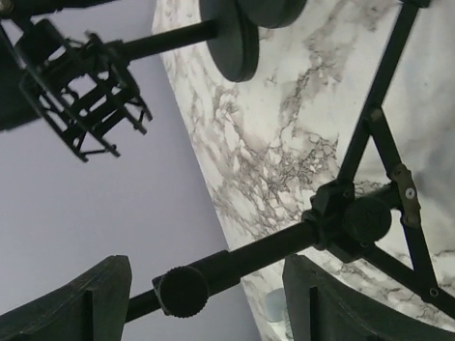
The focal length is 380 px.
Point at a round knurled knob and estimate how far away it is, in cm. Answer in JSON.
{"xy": [183, 290], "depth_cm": 16.3}
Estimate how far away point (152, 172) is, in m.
0.790
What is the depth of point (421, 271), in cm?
18.7
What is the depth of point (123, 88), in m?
0.233
